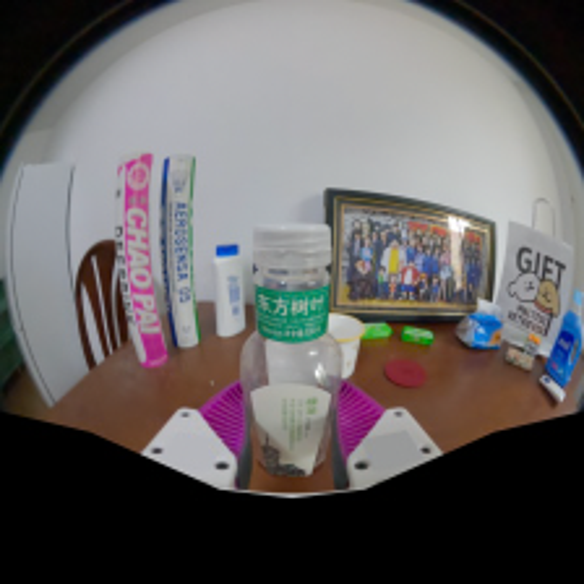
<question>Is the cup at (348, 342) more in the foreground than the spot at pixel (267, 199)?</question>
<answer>Yes</answer>
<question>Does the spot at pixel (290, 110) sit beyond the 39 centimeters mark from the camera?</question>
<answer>Yes</answer>
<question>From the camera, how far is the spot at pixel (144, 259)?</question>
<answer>Approximately 31.3 centimeters</answer>
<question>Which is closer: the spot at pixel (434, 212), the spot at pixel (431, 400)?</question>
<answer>The spot at pixel (431, 400)</answer>
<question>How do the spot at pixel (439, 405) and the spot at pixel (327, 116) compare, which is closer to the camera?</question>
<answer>The spot at pixel (439, 405)</answer>
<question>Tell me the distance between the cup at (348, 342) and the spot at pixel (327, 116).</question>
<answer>Approximately 62.3 centimeters</answer>
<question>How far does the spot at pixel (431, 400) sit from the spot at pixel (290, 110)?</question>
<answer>Approximately 79.0 centimeters</answer>
